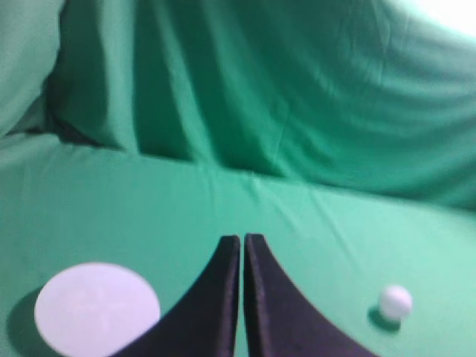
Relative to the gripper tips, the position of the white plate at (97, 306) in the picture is lower.
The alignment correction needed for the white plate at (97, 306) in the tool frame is 14.3 centimeters to the left and 19.0 centimeters down.
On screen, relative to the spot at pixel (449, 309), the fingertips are higher.
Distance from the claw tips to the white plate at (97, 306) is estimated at 30.5 centimeters.
